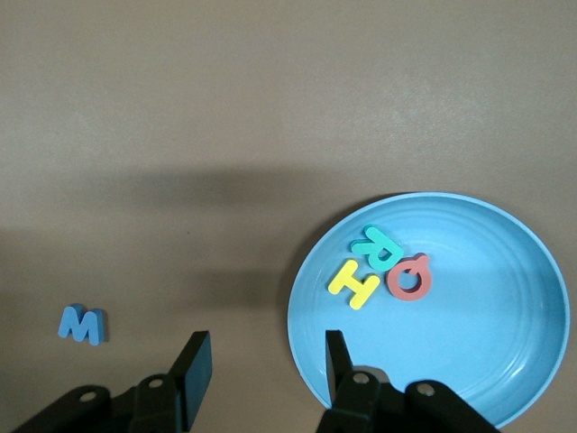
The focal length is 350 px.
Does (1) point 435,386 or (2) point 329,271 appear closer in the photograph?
(1) point 435,386

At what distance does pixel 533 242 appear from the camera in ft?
0.766

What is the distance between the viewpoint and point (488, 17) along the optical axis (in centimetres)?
23.5

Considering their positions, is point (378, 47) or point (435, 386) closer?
point (435, 386)

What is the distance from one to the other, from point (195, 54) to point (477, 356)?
315mm

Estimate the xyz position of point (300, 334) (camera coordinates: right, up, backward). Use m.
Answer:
(0.008, -0.090, -0.269)

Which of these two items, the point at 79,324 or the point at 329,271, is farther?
the point at 79,324

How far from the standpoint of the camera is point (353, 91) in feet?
0.827

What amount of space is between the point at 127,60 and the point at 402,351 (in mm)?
311

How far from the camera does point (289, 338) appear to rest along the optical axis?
263 mm

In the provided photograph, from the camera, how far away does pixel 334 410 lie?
0.300 ft

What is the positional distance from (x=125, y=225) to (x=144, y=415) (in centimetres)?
22.4

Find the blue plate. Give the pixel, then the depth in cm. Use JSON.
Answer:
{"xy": [505, 351], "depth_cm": 26.3}

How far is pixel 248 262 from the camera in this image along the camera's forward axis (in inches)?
11.11

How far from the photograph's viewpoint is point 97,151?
28.0cm

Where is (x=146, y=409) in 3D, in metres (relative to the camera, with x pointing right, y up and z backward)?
(-0.040, -0.054, -0.097)

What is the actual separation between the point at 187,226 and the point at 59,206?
0.112 m

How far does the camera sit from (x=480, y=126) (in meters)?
0.248
